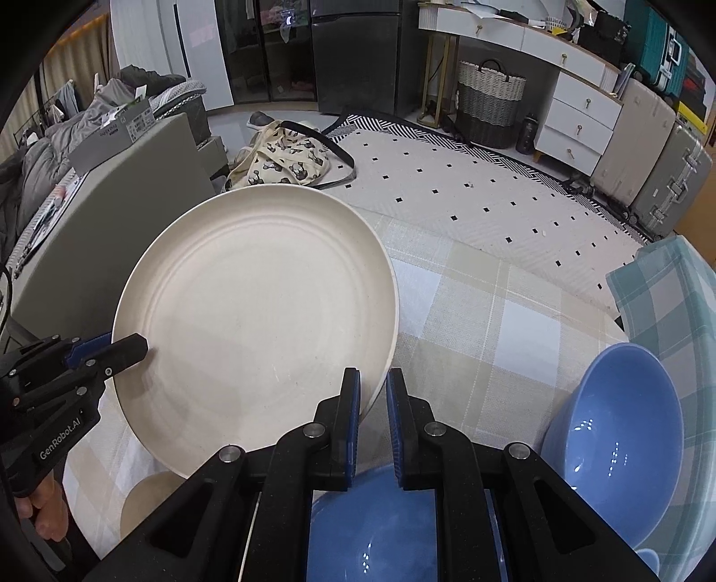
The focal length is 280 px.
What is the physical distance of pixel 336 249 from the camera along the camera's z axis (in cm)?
17.4

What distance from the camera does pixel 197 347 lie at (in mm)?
153

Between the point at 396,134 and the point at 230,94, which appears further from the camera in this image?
the point at 230,94

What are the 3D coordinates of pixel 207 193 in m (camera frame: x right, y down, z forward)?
(-0.324, -0.230, 0.438)

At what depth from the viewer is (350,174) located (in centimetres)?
92.2

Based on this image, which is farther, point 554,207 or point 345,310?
point 554,207

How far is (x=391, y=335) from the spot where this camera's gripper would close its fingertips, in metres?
0.03

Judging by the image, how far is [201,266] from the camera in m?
0.17

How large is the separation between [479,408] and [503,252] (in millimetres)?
687

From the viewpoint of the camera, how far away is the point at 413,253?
0.29 metres

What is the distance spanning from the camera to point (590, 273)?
736 millimetres

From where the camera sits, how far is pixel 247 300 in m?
0.17

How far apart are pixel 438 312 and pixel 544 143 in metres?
1.34

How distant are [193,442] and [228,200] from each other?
0.17 m

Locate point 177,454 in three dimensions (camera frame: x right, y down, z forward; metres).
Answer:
(-0.111, 0.084, 0.112)

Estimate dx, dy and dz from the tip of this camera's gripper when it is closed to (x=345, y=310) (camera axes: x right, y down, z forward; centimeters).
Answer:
(-1.6, -3.5, 3.2)

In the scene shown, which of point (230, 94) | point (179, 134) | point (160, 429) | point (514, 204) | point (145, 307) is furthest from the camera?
point (230, 94)

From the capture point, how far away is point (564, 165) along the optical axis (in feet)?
3.40

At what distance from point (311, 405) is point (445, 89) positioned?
5.564 feet

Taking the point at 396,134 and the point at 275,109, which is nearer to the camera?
the point at 396,134

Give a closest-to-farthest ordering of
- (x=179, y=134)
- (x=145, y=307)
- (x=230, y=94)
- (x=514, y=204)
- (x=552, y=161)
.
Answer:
1. (x=145, y=307)
2. (x=179, y=134)
3. (x=514, y=204)
4. (x=552, y=161)
5. (x=230, y=94)

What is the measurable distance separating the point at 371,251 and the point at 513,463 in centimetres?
12.9

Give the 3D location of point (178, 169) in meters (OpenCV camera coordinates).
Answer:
(-0.336, -0.243, 0.343)

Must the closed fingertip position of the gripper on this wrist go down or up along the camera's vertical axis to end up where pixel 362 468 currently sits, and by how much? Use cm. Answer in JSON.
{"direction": "down", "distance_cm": 8.7}

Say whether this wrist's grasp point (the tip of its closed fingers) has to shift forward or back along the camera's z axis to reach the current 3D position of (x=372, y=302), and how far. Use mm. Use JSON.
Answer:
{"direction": "forward", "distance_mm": 26}

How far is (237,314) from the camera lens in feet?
0.53

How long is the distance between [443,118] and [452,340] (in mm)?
1514
